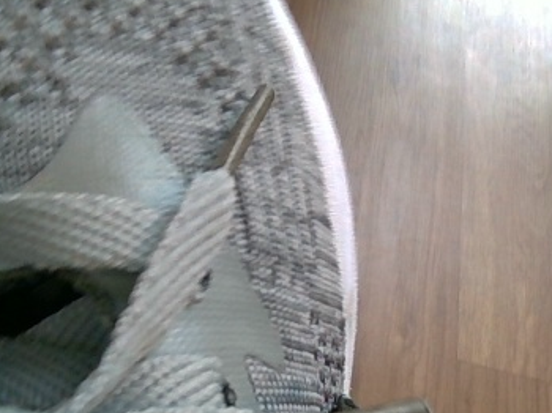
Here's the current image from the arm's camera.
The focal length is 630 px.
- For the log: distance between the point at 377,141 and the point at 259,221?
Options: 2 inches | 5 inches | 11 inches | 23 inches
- 23 inches
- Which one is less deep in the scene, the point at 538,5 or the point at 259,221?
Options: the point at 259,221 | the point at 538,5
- the point at 259,221
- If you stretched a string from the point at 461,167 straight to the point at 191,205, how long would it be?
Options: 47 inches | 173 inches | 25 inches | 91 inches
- 25 inches
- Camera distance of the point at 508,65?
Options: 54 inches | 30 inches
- 30 inches
